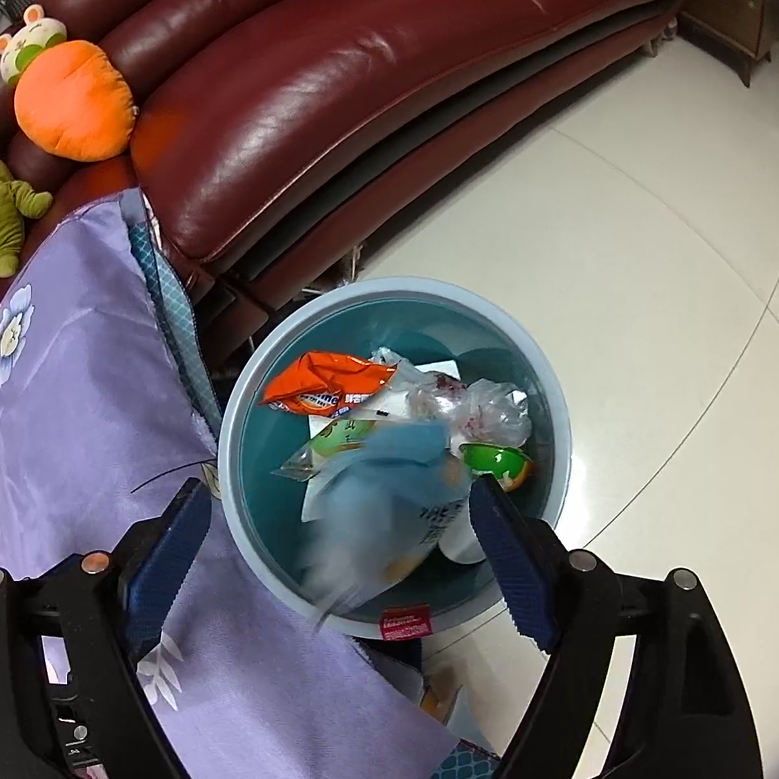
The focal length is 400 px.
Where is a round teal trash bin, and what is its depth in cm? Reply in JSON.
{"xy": [556, 402], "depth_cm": 20.1}
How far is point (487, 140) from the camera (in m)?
0.610
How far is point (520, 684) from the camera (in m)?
0.468
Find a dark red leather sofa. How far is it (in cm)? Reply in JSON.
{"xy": [347, 79], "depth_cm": 40.5}
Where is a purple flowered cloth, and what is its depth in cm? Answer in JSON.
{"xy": [76, 402], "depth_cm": 26.9}
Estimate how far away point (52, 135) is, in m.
0.525
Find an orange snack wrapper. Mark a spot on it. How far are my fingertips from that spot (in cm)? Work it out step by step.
Where the fingertips would meet: at (344, 488), depth ~ 12.9 cm
Orange snack wrapper: at (324, 386), depth ~ 27.8 cm
Forward = object depth - fingertip depth = 27.8 - 12.9 = 14.9 cm
Right of the fingertips ~ -1.3 cm
Down from the fingertips ~ -3.1 cm
Total distance = sqrt(forward**2 + right**2 + down**2) = sqrt(14.9**2 + (-1.3)**2 + (-3.1)**2) = 15.3 cm
